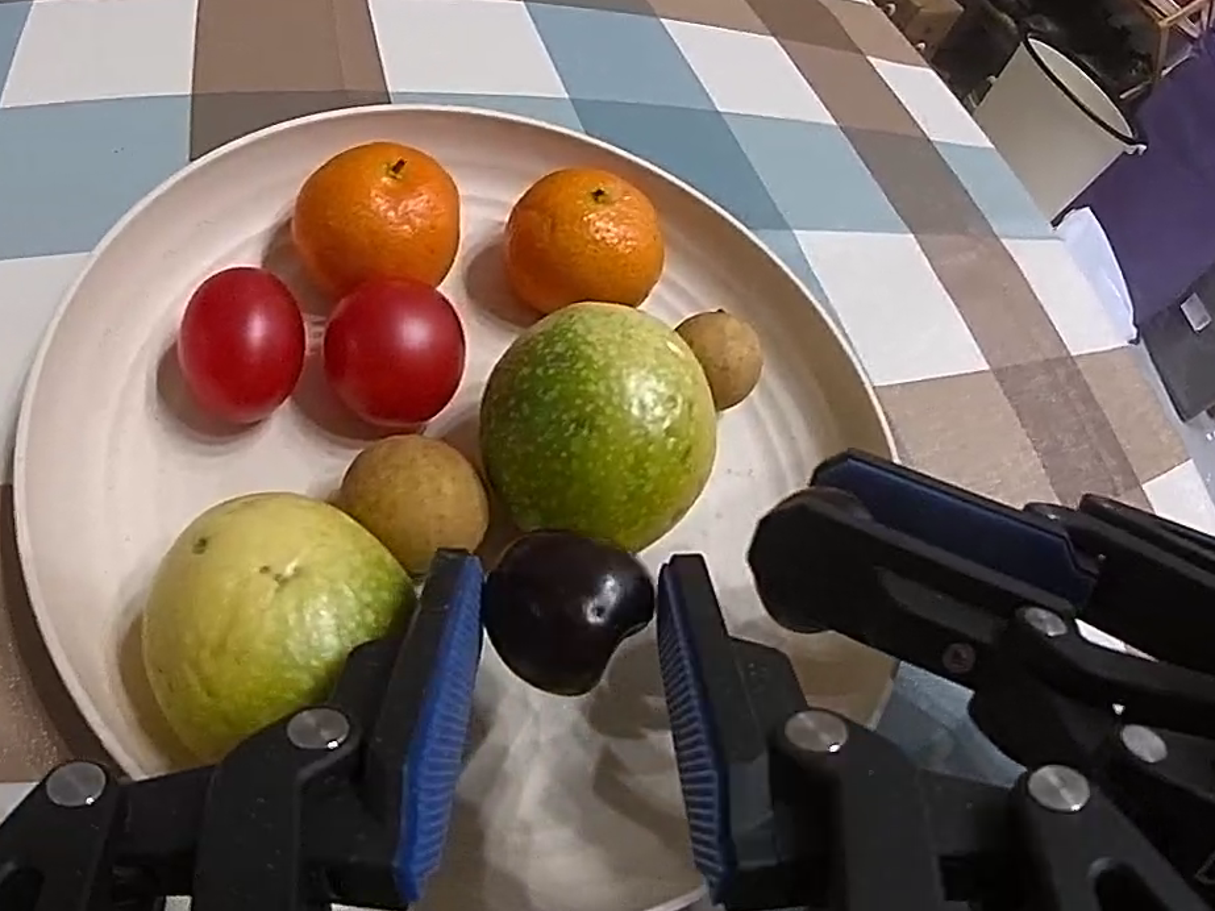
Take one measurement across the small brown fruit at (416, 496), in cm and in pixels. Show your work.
Actual size: about 2.9 cm
Edge pixels: (364, 448), (474, 550)
Apparent size = sqrt((474 - 364)^2 + (550 - 448)^2) = 150 px
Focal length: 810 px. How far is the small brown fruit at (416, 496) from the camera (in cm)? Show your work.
Distance = focal length * actual size / apparent size = 810 * 2.9 / 150 = 15.7 cm
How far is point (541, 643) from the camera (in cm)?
11.7
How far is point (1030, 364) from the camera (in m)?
0.286
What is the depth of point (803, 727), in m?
0.079
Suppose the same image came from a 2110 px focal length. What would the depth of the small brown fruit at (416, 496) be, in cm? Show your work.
Distance = focal length * actual size / apparent size = 2110 * 2.9 / 150 = 40.8 cm
